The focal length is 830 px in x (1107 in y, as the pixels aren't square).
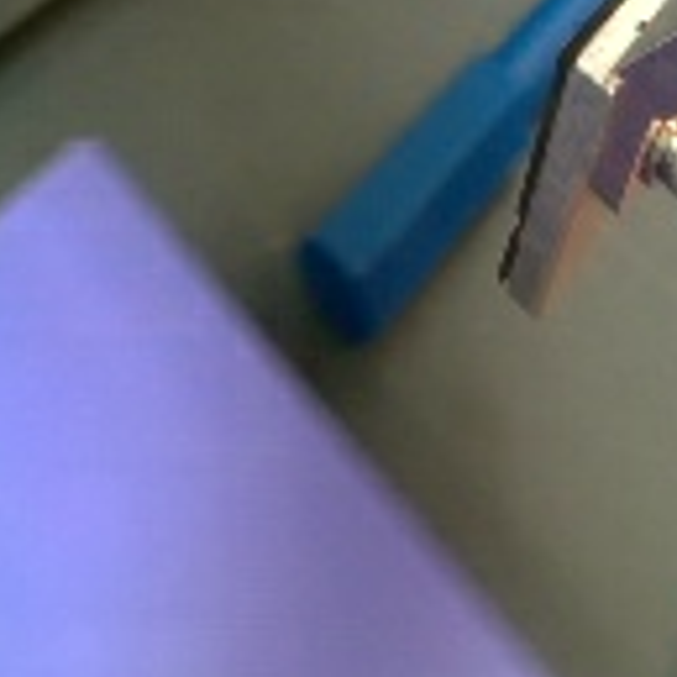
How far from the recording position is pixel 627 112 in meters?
0.108

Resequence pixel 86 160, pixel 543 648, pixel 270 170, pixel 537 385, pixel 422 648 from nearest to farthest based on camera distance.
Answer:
pixel 422 648, pixel 86 160, pixel 543 648, pixel 537 385, pixel 270 170

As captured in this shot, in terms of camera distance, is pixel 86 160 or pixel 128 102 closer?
pixel 86 160

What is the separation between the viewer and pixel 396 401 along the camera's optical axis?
17.0 centimetres

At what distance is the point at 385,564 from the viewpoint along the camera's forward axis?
100 mm

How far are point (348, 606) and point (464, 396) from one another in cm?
7.8

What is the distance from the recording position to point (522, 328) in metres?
0.178

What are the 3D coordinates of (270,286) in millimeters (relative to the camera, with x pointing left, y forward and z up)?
(15, 180, 9)

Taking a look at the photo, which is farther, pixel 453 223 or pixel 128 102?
pixel 128 102

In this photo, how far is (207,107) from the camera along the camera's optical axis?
0.200 m

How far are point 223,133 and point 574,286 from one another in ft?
0.282

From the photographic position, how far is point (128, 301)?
0.370ft

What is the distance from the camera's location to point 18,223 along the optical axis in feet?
0.385

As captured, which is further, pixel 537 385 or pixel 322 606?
pixel 537 385

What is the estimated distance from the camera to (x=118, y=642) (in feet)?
0.313

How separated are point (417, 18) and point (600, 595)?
0.118 m

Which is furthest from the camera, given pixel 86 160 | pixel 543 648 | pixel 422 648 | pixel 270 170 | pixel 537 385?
pixel 270 170

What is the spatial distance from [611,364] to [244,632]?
0.106 meters

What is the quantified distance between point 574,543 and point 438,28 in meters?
0.107

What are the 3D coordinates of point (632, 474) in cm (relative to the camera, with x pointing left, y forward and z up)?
(-5.7, 16.6, -2.0)

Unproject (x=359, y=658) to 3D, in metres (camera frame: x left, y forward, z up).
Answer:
(-0.002, 0.096, -0.027)

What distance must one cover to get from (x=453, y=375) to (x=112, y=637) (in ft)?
0.309

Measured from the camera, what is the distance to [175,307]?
11.3 centimetres
